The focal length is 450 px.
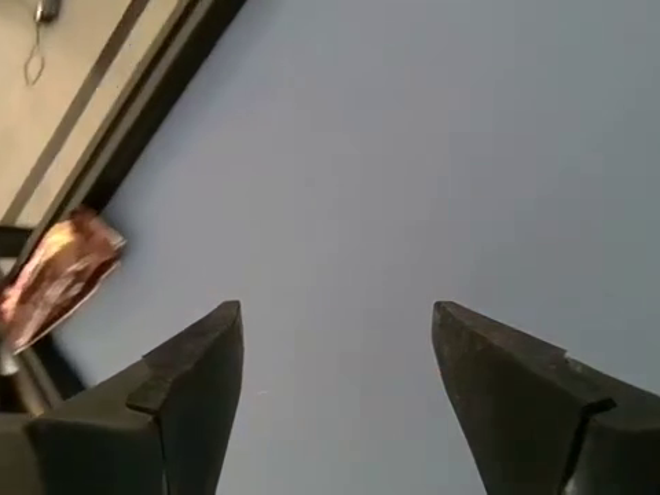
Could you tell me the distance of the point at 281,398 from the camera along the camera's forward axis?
0.206m

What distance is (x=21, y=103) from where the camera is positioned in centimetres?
156.3

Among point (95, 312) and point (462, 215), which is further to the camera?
point (95, 312)

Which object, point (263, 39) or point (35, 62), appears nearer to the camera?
point (263, 39)

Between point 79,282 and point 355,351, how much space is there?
158 millimetres

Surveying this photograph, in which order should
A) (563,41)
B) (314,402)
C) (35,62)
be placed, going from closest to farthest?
1. (563,41)
2. (314,402)
3. (35,62)

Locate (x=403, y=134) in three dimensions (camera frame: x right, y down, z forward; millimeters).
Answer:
(30, -47, 189)

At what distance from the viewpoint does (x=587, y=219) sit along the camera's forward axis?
0.539 feet

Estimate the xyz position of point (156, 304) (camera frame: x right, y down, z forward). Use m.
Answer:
(-0.094, 0.031, 0.235)

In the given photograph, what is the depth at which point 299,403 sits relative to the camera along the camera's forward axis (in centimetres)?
20.2

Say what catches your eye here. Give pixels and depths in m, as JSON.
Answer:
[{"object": "wrapped red candy", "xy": [58, 279], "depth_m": 0.228}]

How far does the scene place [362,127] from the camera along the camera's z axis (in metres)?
0.196

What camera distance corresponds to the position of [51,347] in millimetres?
260

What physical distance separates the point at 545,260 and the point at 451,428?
0.074 m

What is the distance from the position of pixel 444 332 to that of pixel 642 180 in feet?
0.355

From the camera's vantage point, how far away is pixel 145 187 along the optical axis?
0.241 metres

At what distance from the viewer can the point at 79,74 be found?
4.749 feet

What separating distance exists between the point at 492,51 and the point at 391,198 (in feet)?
0.224
